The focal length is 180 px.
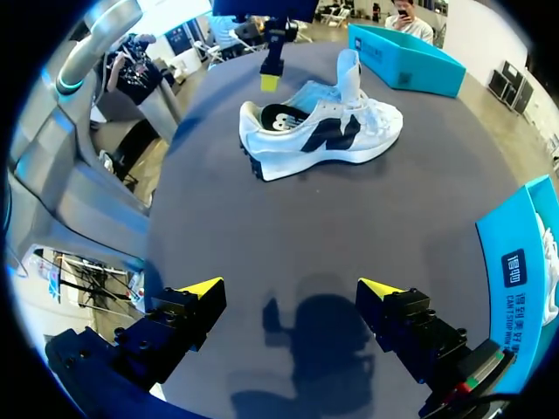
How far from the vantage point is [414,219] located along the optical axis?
235 millimetres

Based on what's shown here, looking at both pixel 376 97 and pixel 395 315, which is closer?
pixel 395 315

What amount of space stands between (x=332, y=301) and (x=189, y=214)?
282 millimetres

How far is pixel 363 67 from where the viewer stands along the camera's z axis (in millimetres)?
436

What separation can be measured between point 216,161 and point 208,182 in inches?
2.08

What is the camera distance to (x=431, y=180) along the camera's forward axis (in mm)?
254

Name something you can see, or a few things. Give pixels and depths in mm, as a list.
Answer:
- dark insole (279, 118): 248 mm

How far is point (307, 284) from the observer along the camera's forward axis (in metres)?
0.23

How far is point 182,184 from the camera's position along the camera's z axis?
1.102ft

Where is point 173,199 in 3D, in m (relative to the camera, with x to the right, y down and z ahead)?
(-0.246, -0.032, 0.325)

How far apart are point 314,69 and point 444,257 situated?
61.3cm

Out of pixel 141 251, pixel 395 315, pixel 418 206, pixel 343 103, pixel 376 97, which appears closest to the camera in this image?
pixel 395 315

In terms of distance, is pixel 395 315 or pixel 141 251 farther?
pixel 141 251

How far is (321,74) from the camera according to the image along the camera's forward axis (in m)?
0.43

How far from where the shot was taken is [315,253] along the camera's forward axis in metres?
0.24

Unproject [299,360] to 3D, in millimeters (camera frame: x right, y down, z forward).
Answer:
(10, 193, 188)

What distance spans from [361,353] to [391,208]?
214mm

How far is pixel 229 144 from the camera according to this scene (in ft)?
1.17
